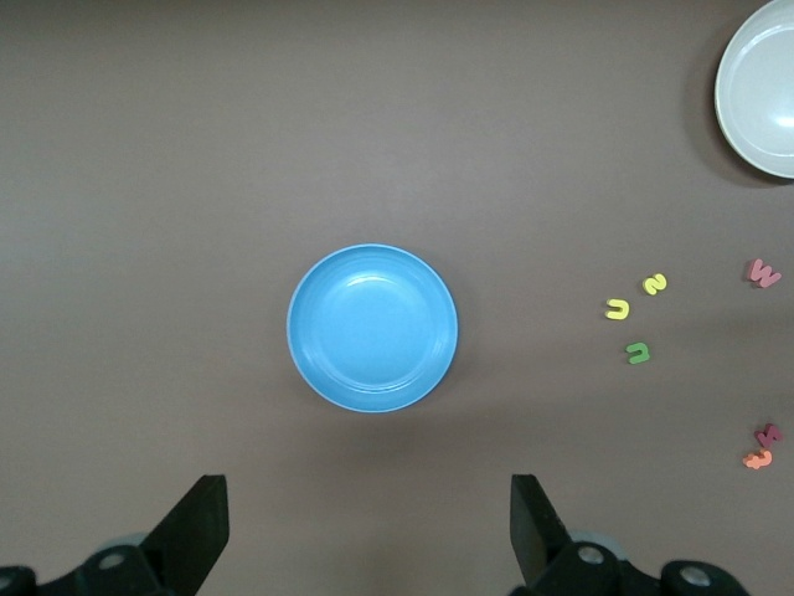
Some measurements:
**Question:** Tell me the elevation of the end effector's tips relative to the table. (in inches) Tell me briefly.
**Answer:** I'd estimate 16.3 inches.

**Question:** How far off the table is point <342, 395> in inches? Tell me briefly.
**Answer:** Its height is 0.6 inches.

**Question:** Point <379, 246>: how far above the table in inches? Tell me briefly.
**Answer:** Its height is 1.0 inches.

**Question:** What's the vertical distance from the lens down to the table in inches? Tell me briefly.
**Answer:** The camera is at 22.5 inches.

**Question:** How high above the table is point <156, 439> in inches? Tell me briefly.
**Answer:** It's 0.0 inches up.

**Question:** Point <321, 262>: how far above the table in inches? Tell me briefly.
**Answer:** Its height is 1.1 inches.

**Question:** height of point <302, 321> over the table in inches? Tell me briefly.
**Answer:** Its height is 0.6 inches.

